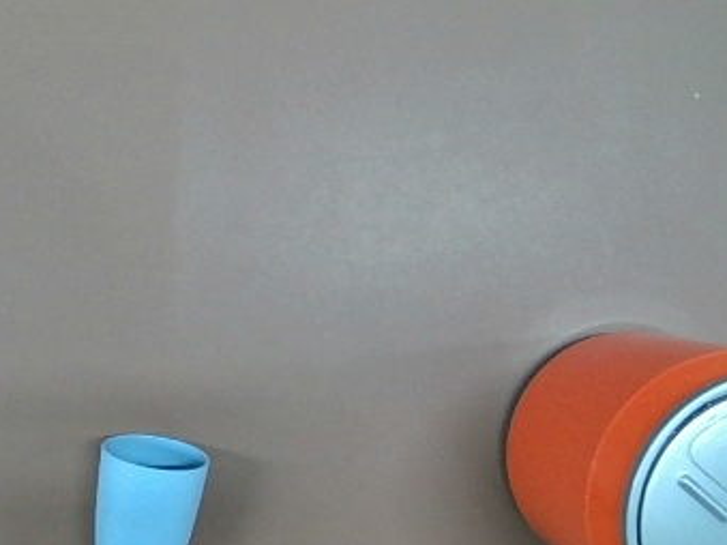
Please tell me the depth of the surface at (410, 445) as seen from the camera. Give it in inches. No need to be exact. 25 in, roughly.
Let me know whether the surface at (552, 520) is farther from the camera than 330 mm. yep
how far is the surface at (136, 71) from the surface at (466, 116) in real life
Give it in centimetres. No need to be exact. Estimated: 25 cm.
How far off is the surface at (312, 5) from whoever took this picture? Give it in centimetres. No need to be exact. Looks like 63 cm.
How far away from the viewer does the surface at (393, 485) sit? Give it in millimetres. Looks like 640 mm.
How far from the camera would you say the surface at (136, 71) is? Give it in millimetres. The surface at (136, 71) sits about 619 mm away.
